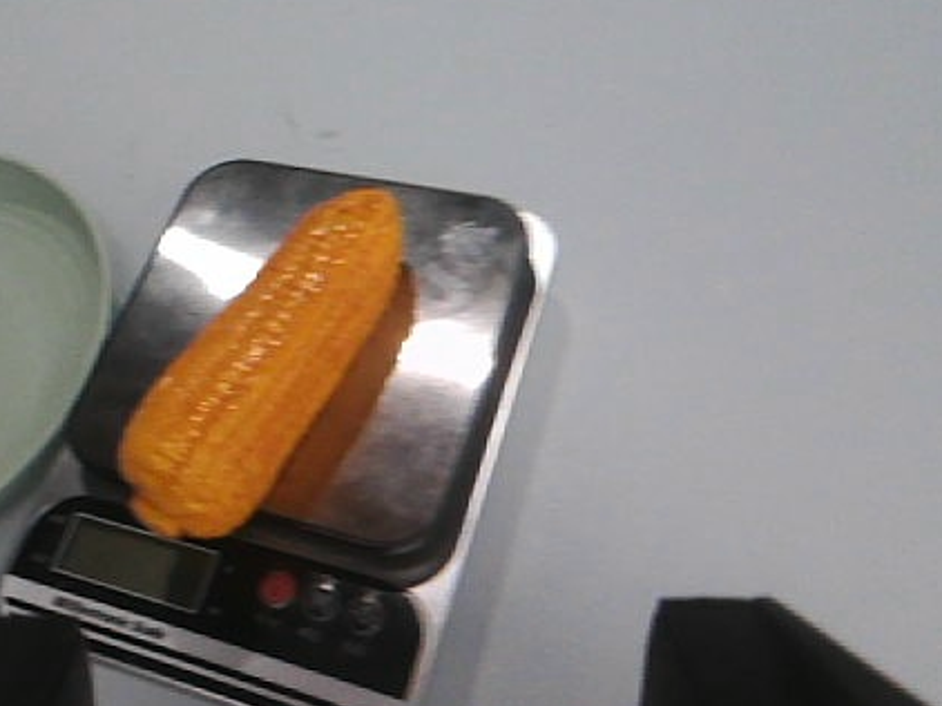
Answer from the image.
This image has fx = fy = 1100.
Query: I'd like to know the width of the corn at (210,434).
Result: ~1.7 inches
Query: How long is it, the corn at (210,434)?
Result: ~5.1 inches
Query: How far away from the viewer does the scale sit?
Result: ~13.4 inches
